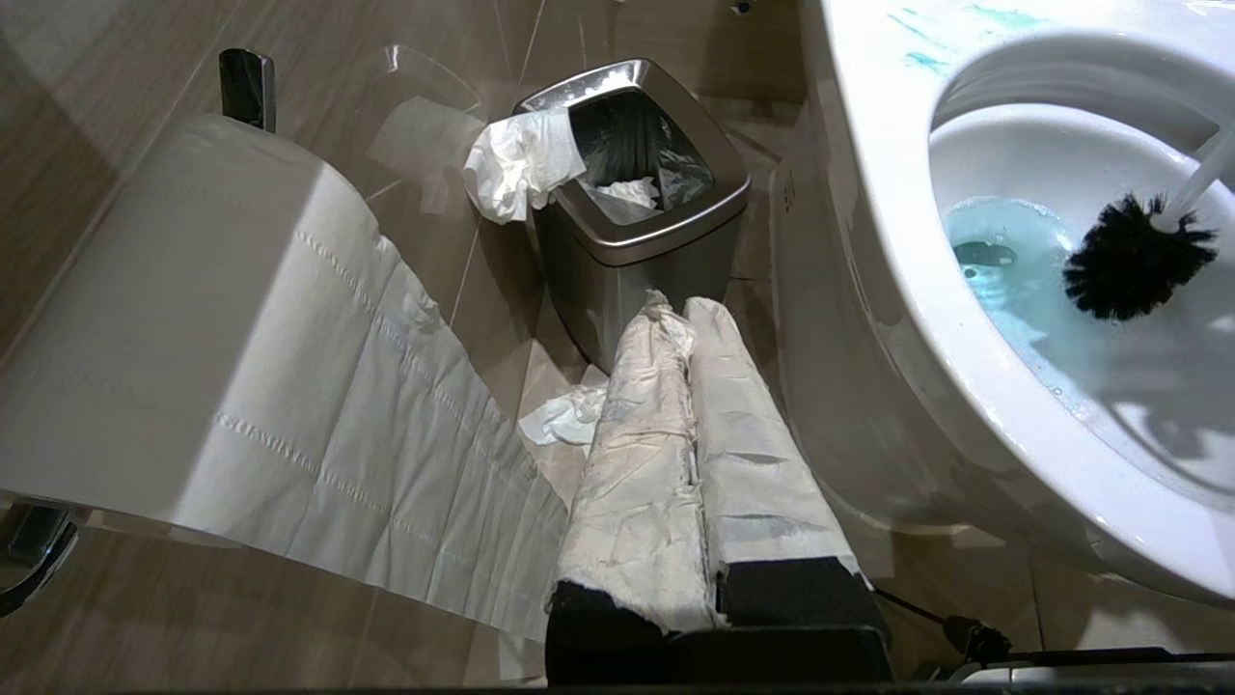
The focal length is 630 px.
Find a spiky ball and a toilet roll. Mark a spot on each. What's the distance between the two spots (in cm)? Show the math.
Spiky ball: pixel (1134, 255), depth ≈ 50.2 cm
Toilet roll: pixel (193, 318), depth ≈ 14.9 cm
Difference in the image plane ≈ 52.4 cm
Depth difference = 50.2 - 14.9 = 35.3 cm
Distance = √(difference in the image plane² + depth difference²) = √(52.4² + 35.3²) = 63.2 cm
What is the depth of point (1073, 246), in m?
0.575
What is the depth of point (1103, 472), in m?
0.325
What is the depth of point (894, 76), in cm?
46.8
